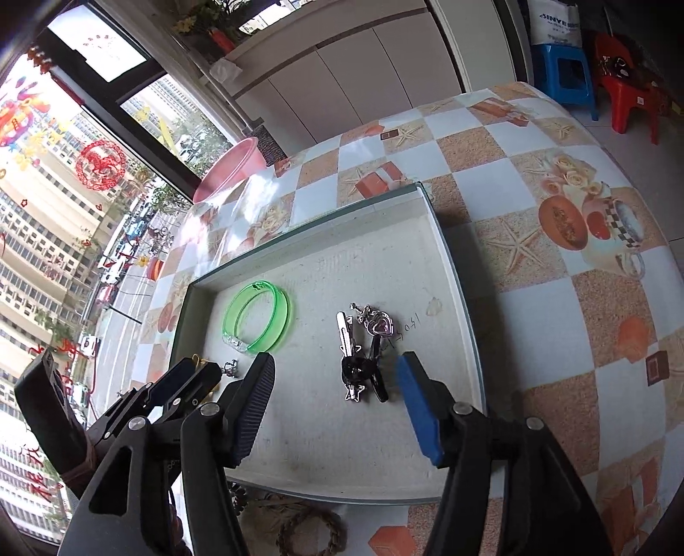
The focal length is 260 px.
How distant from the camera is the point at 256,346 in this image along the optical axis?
218 millimetres

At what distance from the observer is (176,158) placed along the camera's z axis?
0.955 m

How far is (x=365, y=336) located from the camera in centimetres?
18.7

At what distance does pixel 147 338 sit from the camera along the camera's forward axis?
0.361 meters

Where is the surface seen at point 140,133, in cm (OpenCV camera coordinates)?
(-86.4, -70.4, 76.3)

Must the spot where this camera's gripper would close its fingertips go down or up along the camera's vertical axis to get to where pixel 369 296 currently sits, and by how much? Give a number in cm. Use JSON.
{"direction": "up", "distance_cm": 3.3}

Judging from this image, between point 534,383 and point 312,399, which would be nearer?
point 534,383

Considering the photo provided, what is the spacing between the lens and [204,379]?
16.4 centimetres

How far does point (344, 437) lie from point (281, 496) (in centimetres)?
7.9

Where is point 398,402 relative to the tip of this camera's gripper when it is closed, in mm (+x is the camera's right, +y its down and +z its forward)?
(40, 34, 25)

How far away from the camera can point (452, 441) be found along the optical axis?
2.65 inches

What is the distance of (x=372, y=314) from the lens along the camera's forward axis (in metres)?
0.187

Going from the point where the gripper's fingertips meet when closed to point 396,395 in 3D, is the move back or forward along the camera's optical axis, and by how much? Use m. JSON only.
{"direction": "forward", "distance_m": 0.028}

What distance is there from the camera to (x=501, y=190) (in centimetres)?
18.2

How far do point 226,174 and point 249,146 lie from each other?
230 millimetres

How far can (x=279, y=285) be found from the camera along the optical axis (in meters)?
0.259

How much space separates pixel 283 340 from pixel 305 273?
0.217 feet

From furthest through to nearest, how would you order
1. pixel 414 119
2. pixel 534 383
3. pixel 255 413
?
1. pixel 414 119
2. pixel 534 383
3. pixel 255 413

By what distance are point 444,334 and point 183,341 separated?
27.8cm

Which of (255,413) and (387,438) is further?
(387,438)

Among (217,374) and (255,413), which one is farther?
(217,374)

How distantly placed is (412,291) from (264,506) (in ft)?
0.695

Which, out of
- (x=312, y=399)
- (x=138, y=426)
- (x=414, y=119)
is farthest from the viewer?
(x=414, y=119)

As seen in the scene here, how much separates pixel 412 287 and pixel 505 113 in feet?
0.861

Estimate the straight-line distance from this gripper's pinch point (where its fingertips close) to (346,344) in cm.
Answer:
5.2

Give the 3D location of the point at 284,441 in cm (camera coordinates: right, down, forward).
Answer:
(-3.9, 11.5, 17.8)

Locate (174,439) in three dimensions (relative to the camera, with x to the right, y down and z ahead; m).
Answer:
(-0.053, 0.049, 0.065)
